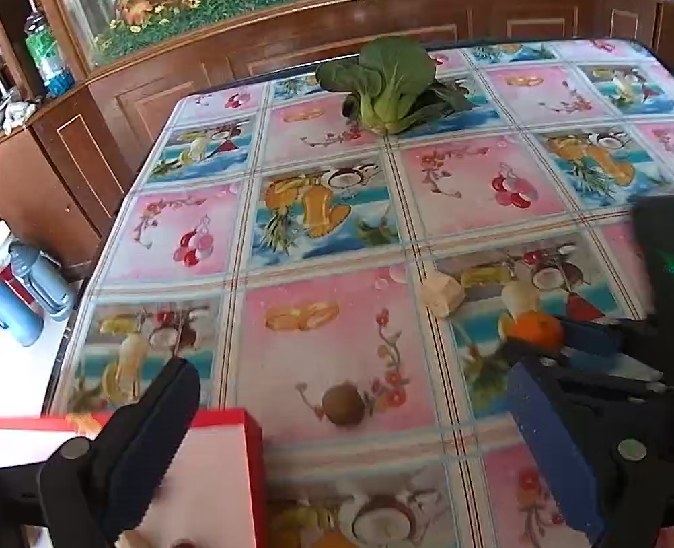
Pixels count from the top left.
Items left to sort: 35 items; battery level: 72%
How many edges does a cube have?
Twelve edges

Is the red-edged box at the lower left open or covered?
The red-edged box is open at the top.

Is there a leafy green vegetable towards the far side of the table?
Yes, there is.

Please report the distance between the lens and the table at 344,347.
0.268 m

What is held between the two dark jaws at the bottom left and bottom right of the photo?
Nothing is held between those two jaws.

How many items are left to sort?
There are 35 items left to sort.

